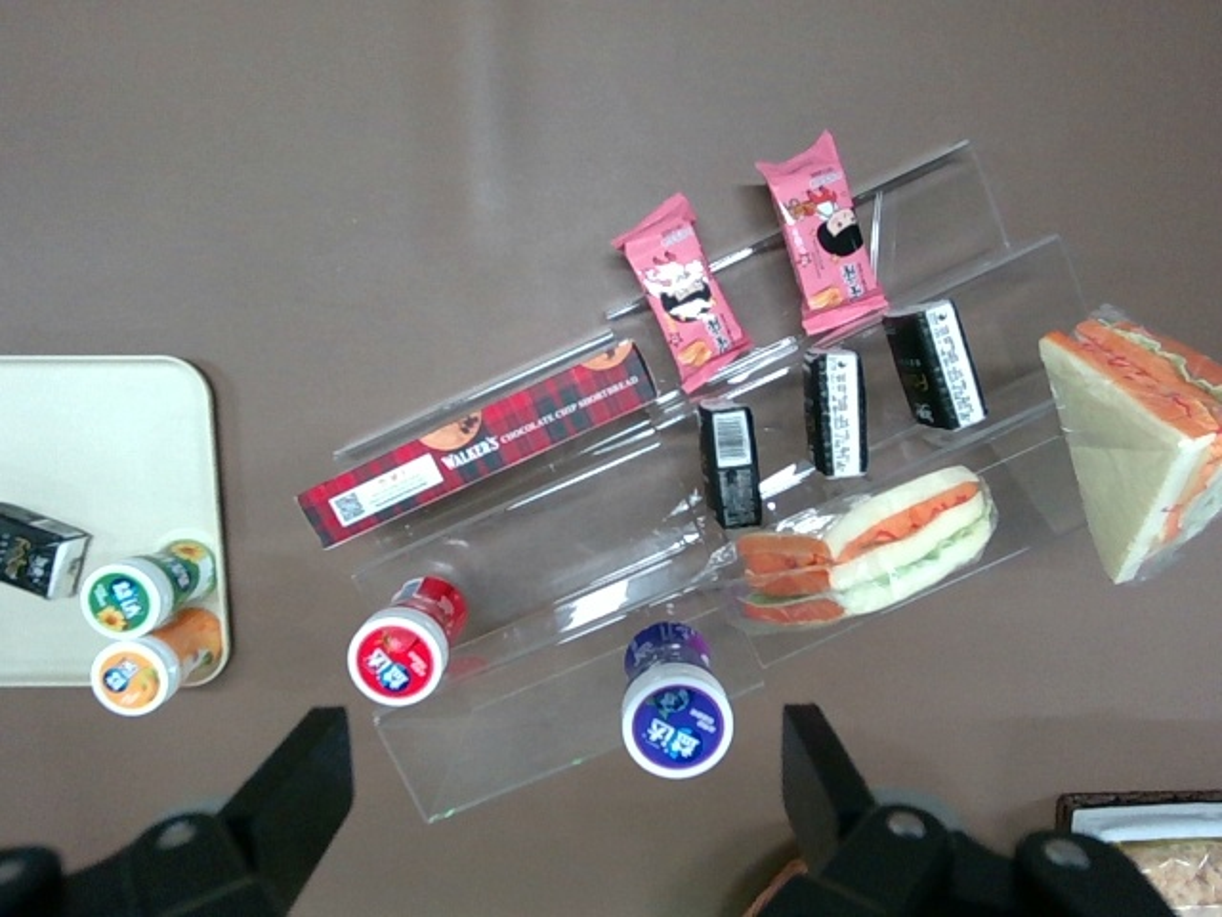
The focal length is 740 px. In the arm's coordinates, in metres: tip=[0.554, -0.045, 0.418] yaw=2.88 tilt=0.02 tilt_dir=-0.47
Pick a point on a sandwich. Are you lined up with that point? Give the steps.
Sandwich: pixel (1138, 396)
Going straight down, the gripper lands at: (621, 462)
Gap right in the picture: about 0.255 m
Gap up in the picture: about 0.053 m
Picture right, in the arm's axes = (cos(yaw), sin(yaw)) = (cos(2.88), sin(2.88)) = (-0.966, 0.259)
Picture up, in the arm's axes = (-sin(yaw), cos(yaw)) = (-0.259, -0.966)
Move = gap right * picture right + gap up * picture up = 0.255 * (-0.966, 0.259) + 0.053 * (-0.259, -0.966) = (-0.260, 0.015) m
Target = tip + move = (0.554, -0.045) + (-0.260, 0.015) = (0.294, -0.030) m
Length of the move = sqrt((-0.260)^2 + 0.015^2) = 0.260 m
Lined up (within 0.02 m)? 0.260 >= 0.02, so no
